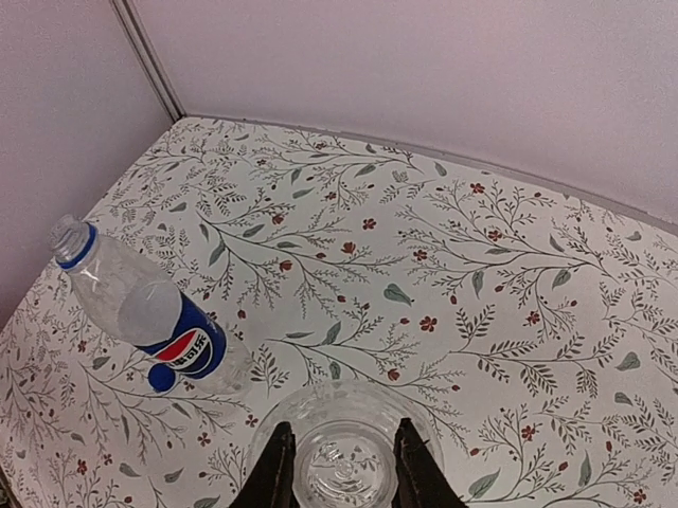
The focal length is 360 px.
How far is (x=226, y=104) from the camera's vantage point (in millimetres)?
628

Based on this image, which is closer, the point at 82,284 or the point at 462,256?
the point at 82,284

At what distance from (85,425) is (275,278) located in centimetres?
30.2

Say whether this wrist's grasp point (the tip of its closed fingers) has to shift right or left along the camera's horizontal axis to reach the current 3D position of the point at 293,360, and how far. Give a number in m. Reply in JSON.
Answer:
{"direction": "left", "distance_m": 0.046}

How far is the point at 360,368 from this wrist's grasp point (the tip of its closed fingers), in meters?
0.24

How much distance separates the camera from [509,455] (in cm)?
25.1

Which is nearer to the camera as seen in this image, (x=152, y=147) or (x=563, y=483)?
(x=563, y=483)

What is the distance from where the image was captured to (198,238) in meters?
0.46

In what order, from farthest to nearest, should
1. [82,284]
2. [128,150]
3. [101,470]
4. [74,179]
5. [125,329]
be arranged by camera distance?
[128,150] → [74,179] → [101,470] → [125,329] → [82,284]

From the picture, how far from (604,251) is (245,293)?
41.8 cm

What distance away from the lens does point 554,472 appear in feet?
0.76

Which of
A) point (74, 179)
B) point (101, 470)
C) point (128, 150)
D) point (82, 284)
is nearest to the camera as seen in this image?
point (82, 284)

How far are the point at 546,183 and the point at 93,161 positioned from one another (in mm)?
781

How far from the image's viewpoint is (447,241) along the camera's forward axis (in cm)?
38.8

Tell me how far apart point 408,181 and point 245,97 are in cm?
34.6

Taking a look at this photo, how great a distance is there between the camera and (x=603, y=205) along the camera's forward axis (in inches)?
14.89

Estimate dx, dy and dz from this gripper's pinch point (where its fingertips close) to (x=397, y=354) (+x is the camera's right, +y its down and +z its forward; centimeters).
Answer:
(5.2, 4.3, 23.3)

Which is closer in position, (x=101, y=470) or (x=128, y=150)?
(x=101, y=470)

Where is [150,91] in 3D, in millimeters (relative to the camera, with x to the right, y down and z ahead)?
(-406, -344, 649)

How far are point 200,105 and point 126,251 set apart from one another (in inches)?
23.22

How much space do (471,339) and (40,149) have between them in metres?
0.73

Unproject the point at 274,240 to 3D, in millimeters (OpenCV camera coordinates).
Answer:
(-79, -14, 432)

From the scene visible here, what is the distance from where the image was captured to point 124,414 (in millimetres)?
326

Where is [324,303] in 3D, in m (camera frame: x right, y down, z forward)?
(-0.016, 0.053, 0.371)

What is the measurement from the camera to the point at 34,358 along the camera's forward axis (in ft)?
1.27

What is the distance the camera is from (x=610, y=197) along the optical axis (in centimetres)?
38.8

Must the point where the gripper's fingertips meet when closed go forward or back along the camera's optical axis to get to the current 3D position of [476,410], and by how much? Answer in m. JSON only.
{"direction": "forward", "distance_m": 0.188}
